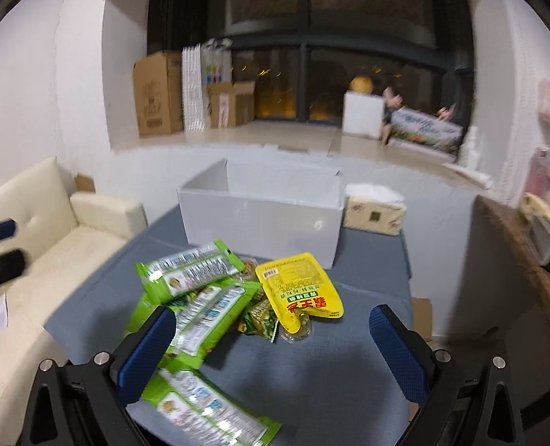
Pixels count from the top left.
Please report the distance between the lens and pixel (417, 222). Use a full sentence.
The distance between the lens and pixel (417, 222) is 23 inches.

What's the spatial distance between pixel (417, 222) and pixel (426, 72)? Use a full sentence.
Going straight from pixel (417, 222) to pixel (426, 72) covers 32 inches.

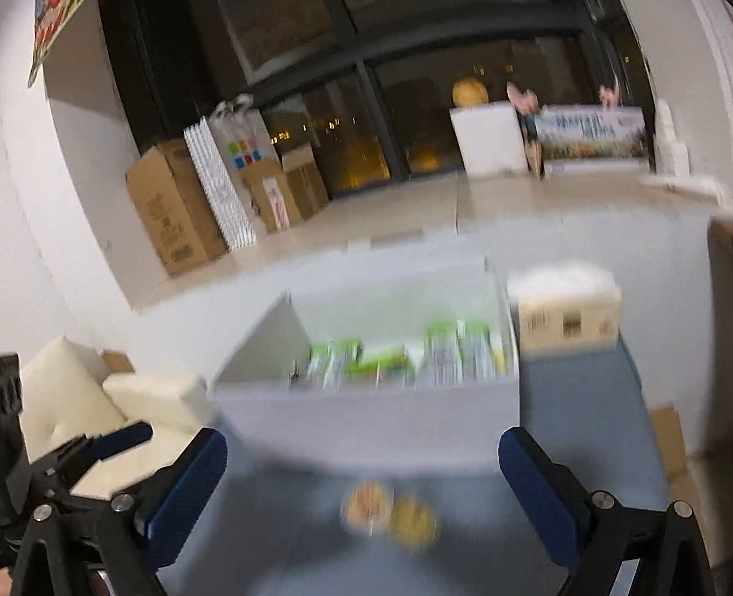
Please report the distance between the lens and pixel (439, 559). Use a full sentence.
The distance between the lens and pixel (439, 559) is 8 inches.

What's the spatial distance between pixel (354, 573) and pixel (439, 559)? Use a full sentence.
Going straight from pixel (354, 573) to pixel (439, 559) covers 3 inches.

